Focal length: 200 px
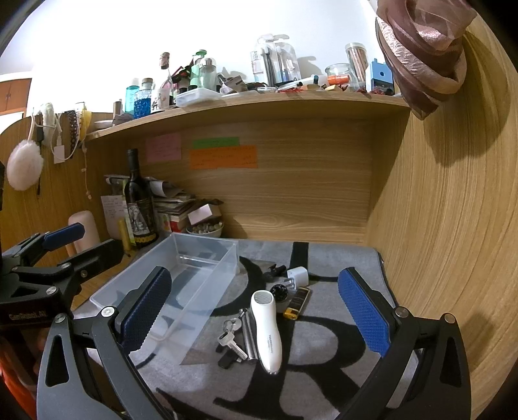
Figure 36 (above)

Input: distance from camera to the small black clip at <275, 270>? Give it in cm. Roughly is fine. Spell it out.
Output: Forty centimetres.
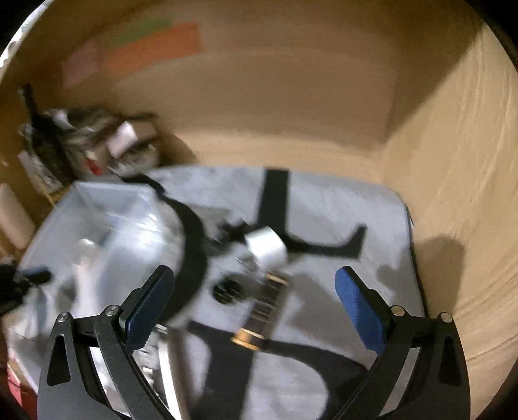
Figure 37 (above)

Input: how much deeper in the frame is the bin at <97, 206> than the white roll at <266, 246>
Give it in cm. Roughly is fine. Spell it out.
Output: Five centimetres.
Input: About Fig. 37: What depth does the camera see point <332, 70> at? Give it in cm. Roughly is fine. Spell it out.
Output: Twenty-three centimetres.
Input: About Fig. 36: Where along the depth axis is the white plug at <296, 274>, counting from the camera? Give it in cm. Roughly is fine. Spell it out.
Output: Thirty-five centimetres.
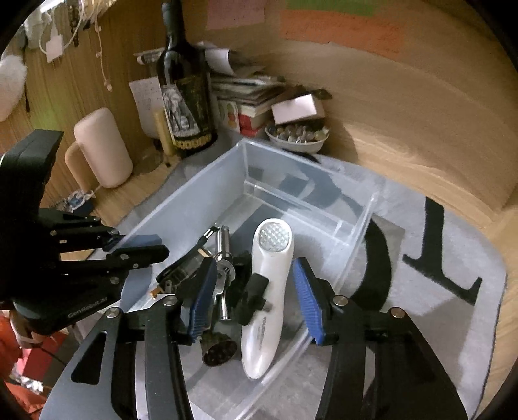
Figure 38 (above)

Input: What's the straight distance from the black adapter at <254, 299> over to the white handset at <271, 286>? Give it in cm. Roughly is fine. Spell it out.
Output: Two centimetres.
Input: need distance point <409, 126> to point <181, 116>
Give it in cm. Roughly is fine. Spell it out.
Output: Thirty-six centimetres.
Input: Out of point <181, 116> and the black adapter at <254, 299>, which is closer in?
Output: The black adapter at <254, 299>.
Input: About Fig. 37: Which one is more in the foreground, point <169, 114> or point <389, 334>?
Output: Point <389, 334>.
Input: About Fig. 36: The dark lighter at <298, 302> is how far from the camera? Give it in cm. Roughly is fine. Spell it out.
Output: Thirty-one centimetres.
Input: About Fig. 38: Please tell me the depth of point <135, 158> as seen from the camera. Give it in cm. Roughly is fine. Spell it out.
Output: Thirty-nine centimetres.
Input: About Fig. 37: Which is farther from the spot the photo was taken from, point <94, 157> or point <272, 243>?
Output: Point <94, 157>.
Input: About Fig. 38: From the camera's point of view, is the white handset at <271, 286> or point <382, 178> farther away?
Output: Point <382, 178>.
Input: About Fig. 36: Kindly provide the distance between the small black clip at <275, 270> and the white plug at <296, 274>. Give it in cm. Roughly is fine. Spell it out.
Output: Six centimetres.
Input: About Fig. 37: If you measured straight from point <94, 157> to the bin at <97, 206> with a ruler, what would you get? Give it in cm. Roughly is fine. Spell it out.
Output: Eleven centimetres.
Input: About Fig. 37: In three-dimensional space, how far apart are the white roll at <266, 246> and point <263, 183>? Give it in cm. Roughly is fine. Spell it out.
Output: Thirteen centimetres.
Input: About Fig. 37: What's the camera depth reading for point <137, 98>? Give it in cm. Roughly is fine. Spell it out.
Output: Twenty-nine centimetres.
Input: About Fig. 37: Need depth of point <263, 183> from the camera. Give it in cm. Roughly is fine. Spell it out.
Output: Thirty centimetres.
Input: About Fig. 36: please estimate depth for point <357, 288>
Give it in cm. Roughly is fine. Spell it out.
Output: Nine centimetres.
